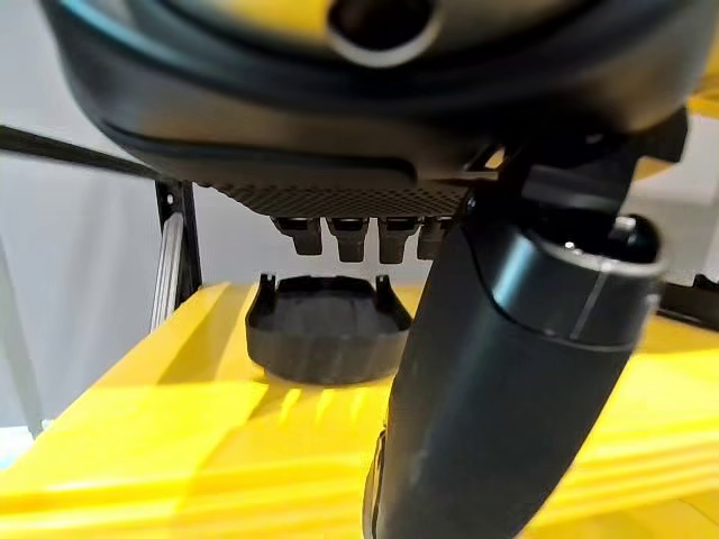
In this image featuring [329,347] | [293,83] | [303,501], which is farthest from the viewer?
[329,347]

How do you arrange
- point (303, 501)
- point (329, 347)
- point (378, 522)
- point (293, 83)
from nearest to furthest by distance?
point (293, 83), point (378, 522), point (303, 501), point (329, 347)

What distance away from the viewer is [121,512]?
0.117 m

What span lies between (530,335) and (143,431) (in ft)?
0.527

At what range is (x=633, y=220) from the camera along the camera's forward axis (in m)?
0.053

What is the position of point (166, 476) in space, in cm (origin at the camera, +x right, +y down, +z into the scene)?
(-7.7, 7.2, 12.6)

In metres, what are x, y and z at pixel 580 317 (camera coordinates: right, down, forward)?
(0.031, 0.005, 0.051)

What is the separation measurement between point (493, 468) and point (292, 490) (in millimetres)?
92

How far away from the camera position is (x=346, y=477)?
125 mm

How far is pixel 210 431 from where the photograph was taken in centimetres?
14.4

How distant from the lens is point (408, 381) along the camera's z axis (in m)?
0.072

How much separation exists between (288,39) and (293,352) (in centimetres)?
15.1

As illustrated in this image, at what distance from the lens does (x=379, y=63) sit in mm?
47

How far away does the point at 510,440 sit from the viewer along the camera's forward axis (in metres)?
0.061

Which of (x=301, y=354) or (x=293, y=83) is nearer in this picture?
(x=293, y=83)

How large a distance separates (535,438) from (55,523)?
0.151m

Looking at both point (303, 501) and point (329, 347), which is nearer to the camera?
point (303, 501)

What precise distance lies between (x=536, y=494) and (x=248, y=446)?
0.111m

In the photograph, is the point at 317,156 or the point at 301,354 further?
the point at 301,354

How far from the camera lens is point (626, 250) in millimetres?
53

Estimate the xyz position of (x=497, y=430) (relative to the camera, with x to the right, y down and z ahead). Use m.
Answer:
(0.021, 0.026, 0.060)

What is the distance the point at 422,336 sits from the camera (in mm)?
69

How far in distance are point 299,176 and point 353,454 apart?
0.345 ft
